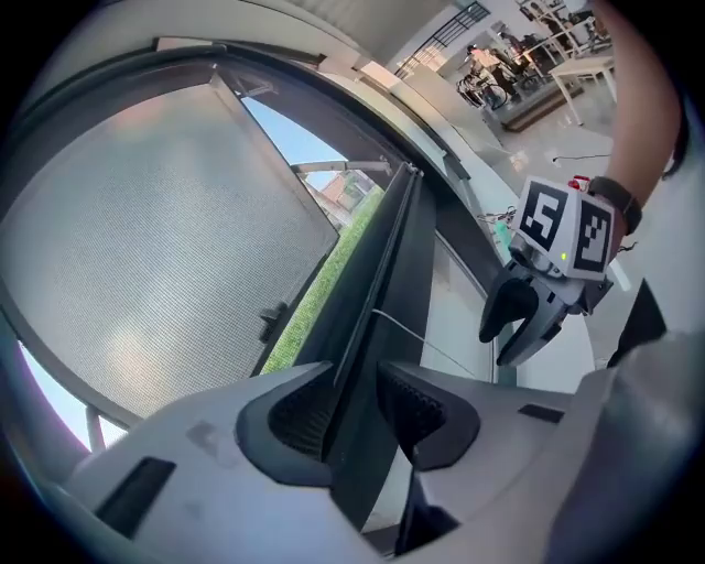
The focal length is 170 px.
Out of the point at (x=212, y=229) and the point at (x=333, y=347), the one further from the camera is the point at (x=212, y=229).
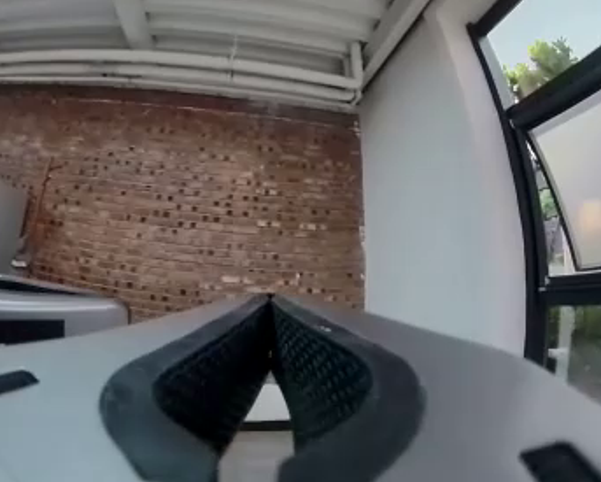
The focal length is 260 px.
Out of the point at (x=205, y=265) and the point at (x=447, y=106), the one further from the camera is the point at (x=205, y=265).
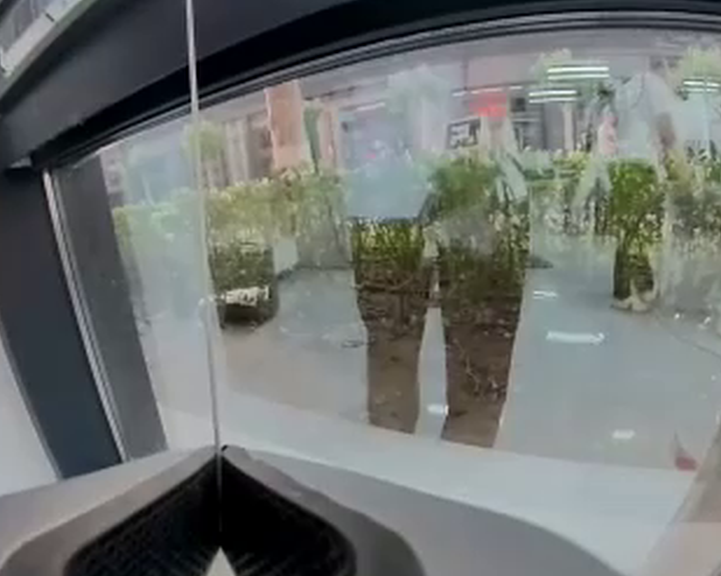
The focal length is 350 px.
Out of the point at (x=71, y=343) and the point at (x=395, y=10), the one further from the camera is the point at (x=71, y=343).
